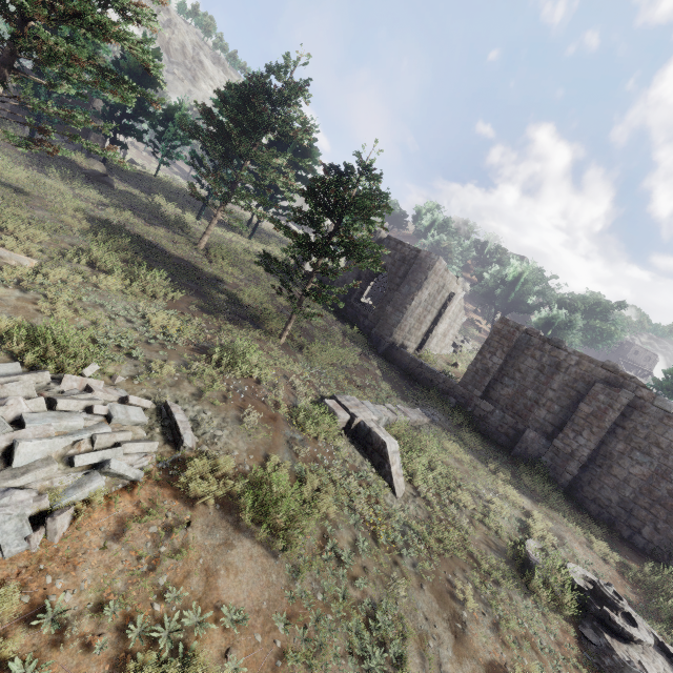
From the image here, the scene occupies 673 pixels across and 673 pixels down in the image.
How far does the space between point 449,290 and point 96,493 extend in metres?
23.1

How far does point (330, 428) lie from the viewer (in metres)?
9.44

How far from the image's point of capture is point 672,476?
42.8 feet

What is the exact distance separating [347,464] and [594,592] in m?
7.46

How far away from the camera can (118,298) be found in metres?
9.88

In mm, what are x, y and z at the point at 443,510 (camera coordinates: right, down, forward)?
(3159, 5152, 9961)

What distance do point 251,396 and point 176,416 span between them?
2457 millimetres

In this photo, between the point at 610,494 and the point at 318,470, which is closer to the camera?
the point at 318,470

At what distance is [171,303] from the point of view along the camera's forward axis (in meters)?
11.7

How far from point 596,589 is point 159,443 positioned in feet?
38.2

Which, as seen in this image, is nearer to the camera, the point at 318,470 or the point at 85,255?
the point at 318,470

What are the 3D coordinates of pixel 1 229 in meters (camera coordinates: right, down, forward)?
(-9.81, -3.12, 9.85)

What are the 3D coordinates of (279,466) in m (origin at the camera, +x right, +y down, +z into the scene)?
(-1.28, 2.91, 7.54)

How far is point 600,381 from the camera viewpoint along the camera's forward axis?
14984 mm

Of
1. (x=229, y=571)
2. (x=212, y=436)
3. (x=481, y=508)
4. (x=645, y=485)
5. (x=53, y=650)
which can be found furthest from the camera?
(x=645, y=485)

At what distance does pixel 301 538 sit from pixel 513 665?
488 cm

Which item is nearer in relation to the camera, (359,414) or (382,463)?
(382,463)

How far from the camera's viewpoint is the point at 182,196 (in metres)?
34.5

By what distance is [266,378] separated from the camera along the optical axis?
10.3 meters

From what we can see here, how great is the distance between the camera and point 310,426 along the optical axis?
948cm

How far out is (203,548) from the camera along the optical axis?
5.21m

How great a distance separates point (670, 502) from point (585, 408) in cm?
417

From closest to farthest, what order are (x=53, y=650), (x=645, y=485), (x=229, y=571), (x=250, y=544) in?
(x=53, y=650), (x=229, y=571), (x=250, y=544), (x=645, y=485)
